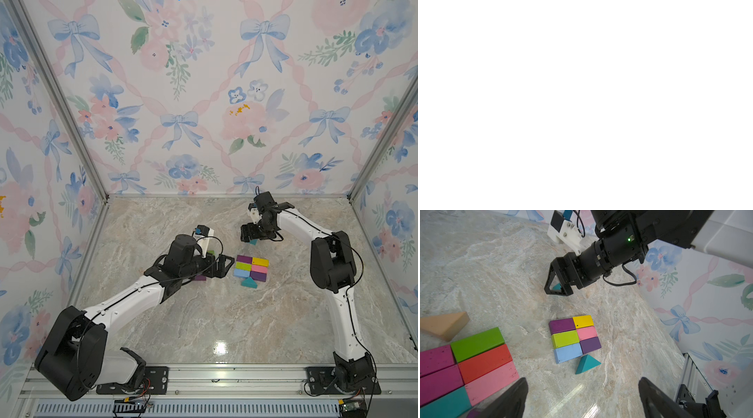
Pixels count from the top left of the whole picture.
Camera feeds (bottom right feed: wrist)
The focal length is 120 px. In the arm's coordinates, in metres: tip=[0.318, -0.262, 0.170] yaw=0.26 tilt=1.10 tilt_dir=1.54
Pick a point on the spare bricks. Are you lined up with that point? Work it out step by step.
Spare bricks: at (484, 363)
Going straight down, the gripper lands at: (541, 388)
Gap right in the picture ≈ -0.093 m
Gap up in the picture ≈ 0.030 m
Picture right, in the arm's axes = (cos(yaw), sin(yaw)) = (cos(0.26), sin(0.26)) = (0.966, 0.257)
Picture up, in the arm's axes = (-sin(yaw), cos(yaw)) = (-0.257, 0.966)
Move = gap right × picture right + gap up × picture up = -0.093 × (0.966, 0.257) + 0.030 × (-0.257, 0.966) = (-0.098, 0.005) m
Goal = tip + move = (0.318, -0.262) + (-0.098, 0.005) = (0.220, -0.257) m
Distance to move = √((-0.098)² + 0.005²) = 0.098 m
Lined up (within 0.02 m)? 0.098 ≥ 0.02, so no
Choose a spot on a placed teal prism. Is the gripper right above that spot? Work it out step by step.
Placed teal prism: at (587, 363)
Going straight down, the gripper lands at: (541, 388)
Gap right in the picture ≈ 0.081 m
Gap up in the picture ≈ 0.043 m
Picture right, in the arm's axes = (cos(yaw), sin(yaw)) = (cos(0.26), sin(0.26)) = (0.966, 0.257)
Picture up, in the arm's axes = (-sin(yaw), cos(yaw)) = (-0.257, 0.966)
Move = gap right × picture right + gap up × picture up = 0.081 × (0.966, 0.257) + 0.043 × (-0.257, 0.966) = (0.067, 0.062) m
Goal = tip + move = (0.318, -0.262) + (0.067, 0.062) = (0.385, -0.200) m
Distance to move = √(0.067² + 0.062²) = 0.091 m
Lined up (within 0.02 m)? 0.091 ≥ 0.02, so no
